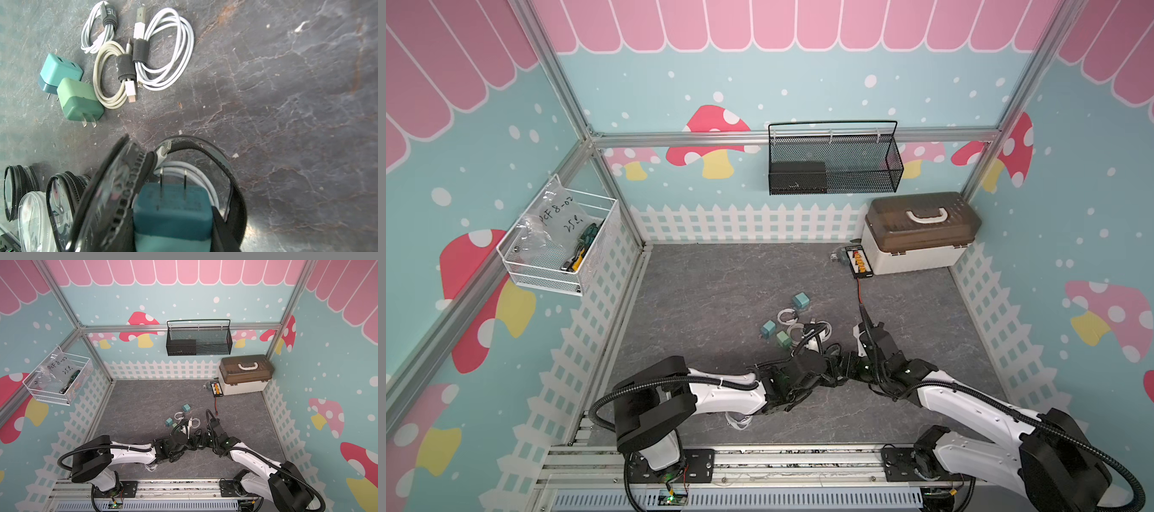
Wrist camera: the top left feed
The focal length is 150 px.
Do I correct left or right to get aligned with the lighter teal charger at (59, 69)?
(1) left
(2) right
(1)
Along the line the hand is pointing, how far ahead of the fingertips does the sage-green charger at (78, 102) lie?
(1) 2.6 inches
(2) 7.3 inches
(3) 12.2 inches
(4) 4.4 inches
(4)
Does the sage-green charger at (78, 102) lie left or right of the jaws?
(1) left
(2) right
(1)
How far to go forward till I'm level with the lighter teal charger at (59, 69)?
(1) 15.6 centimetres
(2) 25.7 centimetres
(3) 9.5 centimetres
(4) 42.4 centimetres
(1)
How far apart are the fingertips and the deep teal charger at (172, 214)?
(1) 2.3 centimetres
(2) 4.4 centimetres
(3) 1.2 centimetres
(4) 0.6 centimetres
(1)
